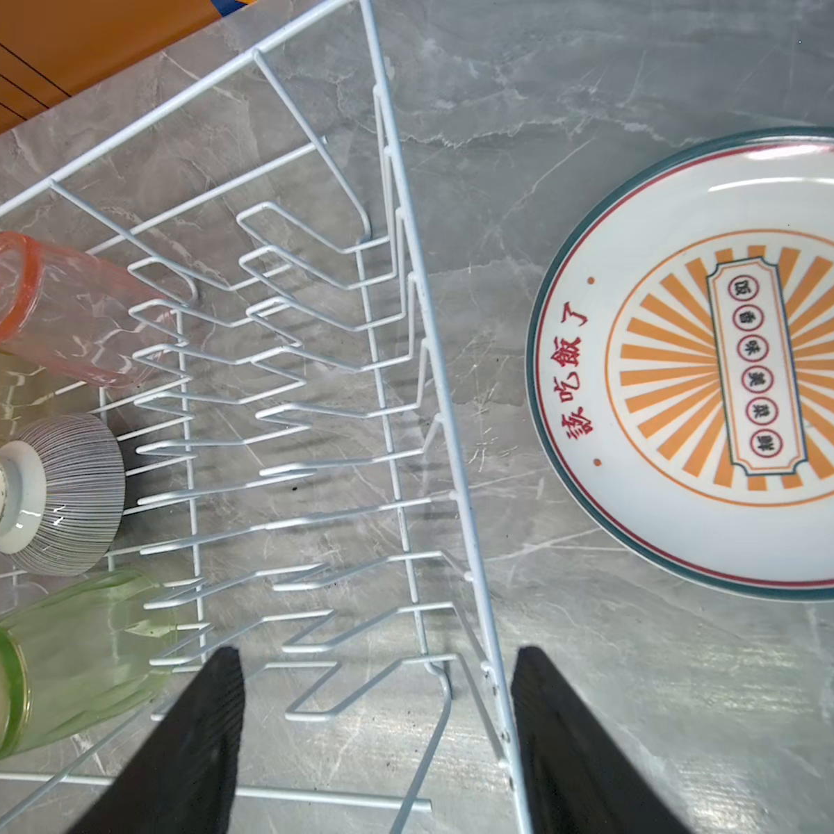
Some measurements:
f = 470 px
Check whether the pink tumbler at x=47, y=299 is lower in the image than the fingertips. No.
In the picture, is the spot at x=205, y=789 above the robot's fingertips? No.
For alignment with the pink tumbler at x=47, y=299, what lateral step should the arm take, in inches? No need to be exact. It's 8 in left.
